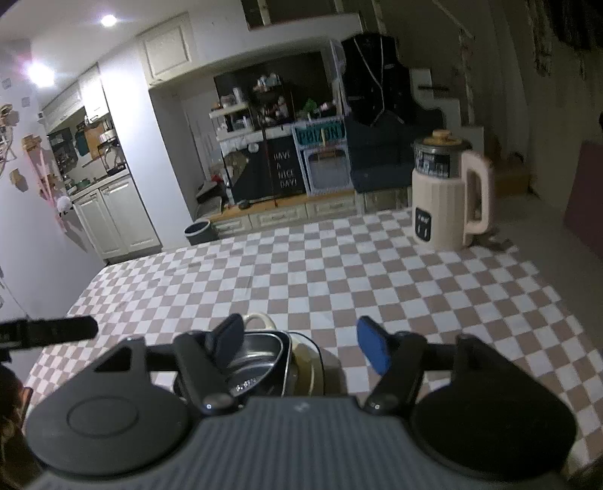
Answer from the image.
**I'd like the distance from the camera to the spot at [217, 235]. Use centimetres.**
238 cm.

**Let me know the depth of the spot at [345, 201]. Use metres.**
2.24 m.

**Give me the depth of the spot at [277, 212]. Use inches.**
91 in.

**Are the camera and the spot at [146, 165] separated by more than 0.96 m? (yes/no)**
Yes.

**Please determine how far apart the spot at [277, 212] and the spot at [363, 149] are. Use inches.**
34 in.

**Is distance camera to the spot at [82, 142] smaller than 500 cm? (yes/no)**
Yes.

